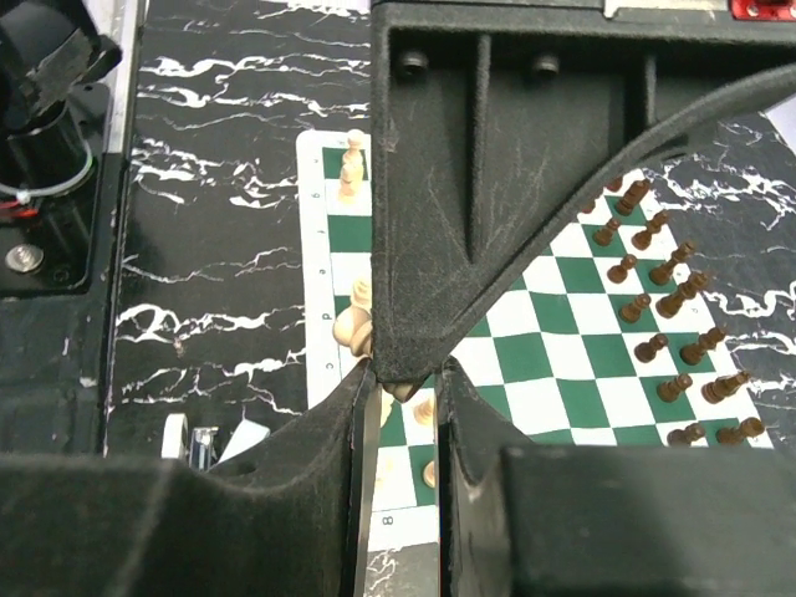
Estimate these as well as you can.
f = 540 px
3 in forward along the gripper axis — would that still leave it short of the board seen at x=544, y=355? Yep.
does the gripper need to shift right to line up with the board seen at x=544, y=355 Yep.
